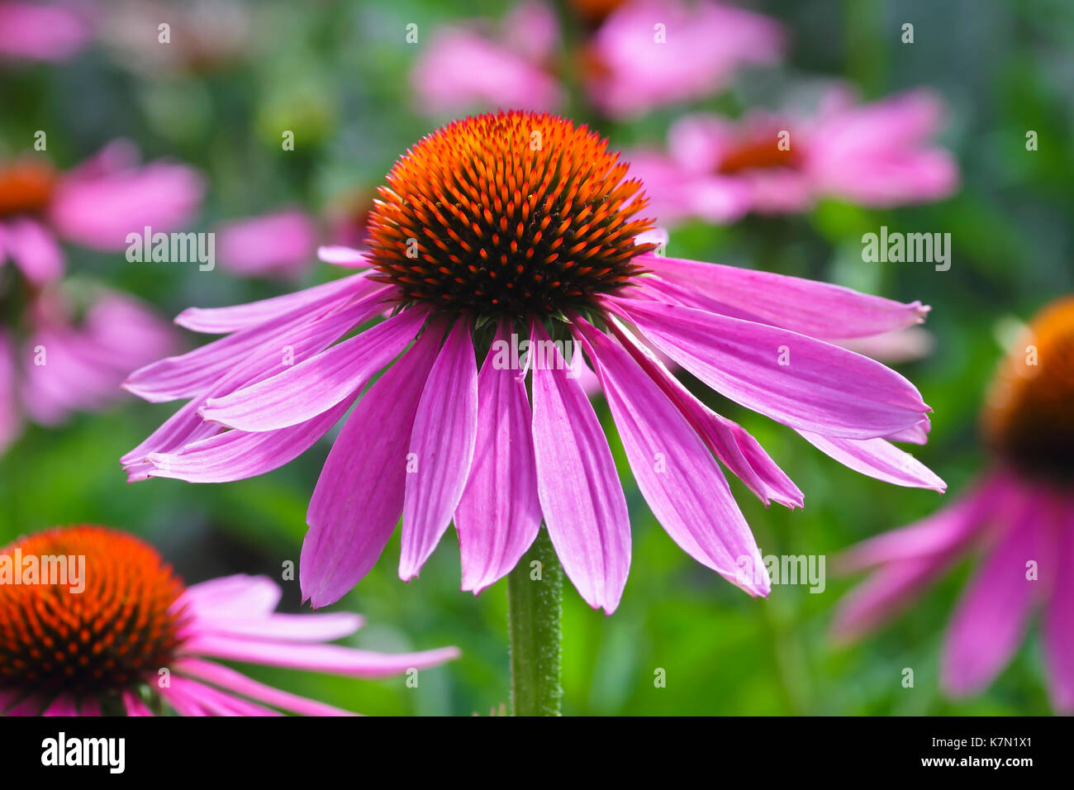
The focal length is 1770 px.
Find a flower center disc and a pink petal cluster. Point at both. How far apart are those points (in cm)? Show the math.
Flower center disc: at (508, 217), depth: about 22.9 cm
Pink petal cluster: at (522, 442), depth: about 20.7 cm
Offset across the image: about 2.9 cm
Depth offset = 22.9 - 20.7 = 2.2 cm
Distance = sqrt(offset across the image^2 + depth offset^2) = sqrt(2.9^2 + 2.2^2) = 3.6 cm
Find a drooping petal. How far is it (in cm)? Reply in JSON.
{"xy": [790, 382], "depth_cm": 21.1}
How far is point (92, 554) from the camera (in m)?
0.251
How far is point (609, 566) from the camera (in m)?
0.194
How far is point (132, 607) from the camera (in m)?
0.243
